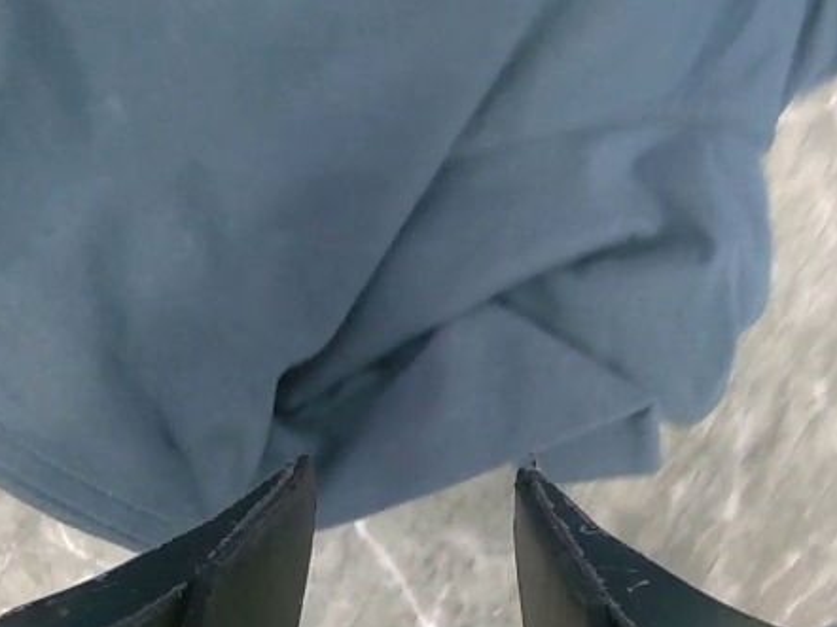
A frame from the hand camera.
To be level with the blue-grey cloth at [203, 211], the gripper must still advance 78 mm.
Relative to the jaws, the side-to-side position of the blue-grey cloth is 57 mm left.
